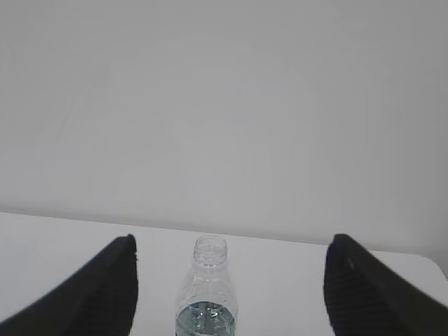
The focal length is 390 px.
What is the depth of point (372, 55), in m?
0.514
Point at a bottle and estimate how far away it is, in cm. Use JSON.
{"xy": [207, 305], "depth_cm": 33.7}
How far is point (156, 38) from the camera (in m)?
0.528
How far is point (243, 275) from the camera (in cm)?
55.4
